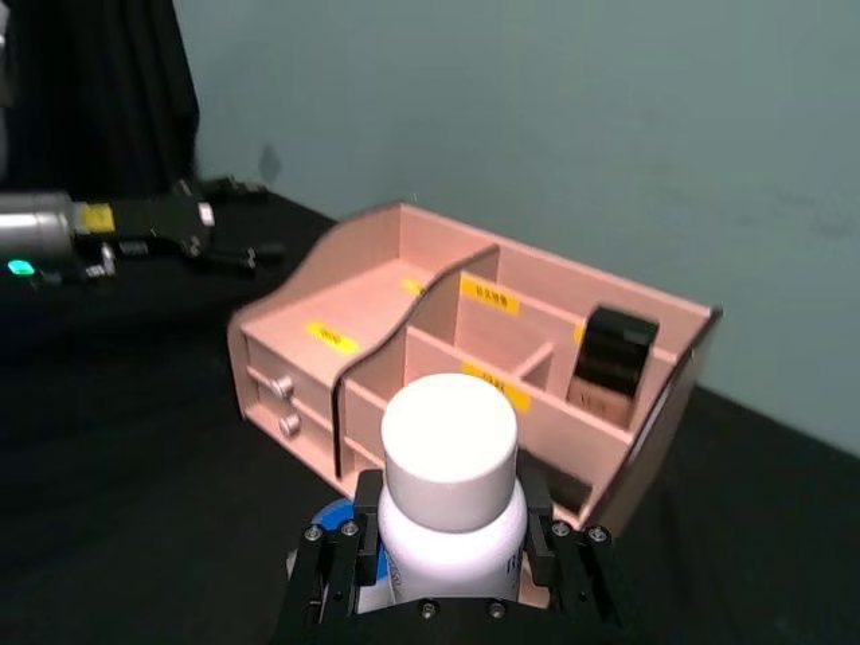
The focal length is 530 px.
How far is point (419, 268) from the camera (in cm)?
48.6
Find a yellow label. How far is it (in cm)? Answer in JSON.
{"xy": [317, 329], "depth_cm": 38.9}
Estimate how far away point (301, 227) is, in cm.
78.5
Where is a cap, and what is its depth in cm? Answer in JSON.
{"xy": [449, 426], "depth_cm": 13.0}
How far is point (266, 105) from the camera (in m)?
0.844
